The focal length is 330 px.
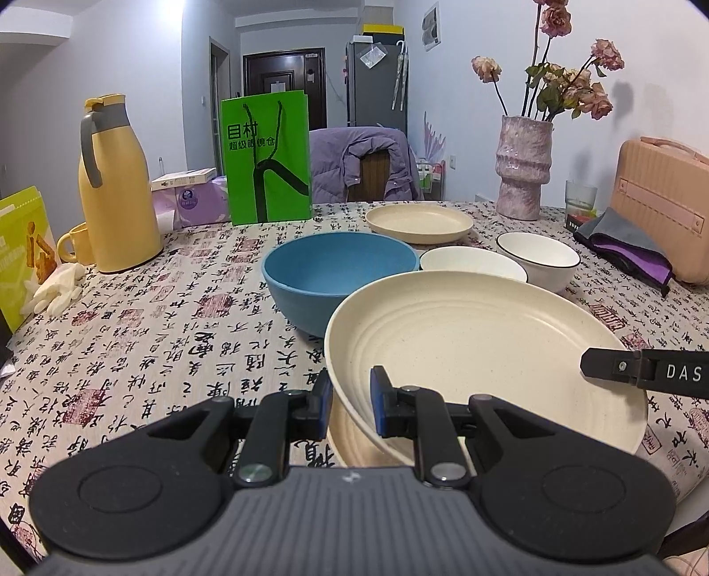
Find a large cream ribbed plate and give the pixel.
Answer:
[478,355]

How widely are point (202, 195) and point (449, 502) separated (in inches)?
29.75

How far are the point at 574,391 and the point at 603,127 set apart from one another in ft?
3.194

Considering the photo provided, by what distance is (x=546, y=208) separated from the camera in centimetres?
82.4

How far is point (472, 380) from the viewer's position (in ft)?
0.646

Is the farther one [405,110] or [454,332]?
[405,110]

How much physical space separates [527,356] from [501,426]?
0.525ft

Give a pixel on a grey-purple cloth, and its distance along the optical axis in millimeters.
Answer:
[629,248], 442 millimeters

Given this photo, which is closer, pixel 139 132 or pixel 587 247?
pixel 587 247

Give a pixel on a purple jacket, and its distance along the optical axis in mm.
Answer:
(332,164), 1287 mm

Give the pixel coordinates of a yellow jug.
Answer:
(115, 191)

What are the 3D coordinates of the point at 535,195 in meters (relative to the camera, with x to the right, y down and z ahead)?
(0.434, -0.238, 0.679)

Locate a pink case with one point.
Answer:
(664, 200)

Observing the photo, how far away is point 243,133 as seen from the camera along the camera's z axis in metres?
0.596

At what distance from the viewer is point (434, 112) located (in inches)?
85.94

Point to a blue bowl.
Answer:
[339,277]

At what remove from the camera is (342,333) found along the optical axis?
18.9 cm

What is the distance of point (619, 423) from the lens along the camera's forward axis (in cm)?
13.7

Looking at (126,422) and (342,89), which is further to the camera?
(342,89)

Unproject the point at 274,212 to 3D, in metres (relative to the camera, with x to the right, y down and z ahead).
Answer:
(-0.167, -0.176, 0.681)

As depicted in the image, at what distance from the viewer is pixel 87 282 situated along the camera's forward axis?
45.7 cm

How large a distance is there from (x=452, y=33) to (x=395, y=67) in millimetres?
1224

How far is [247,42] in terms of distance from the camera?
12.132 ft
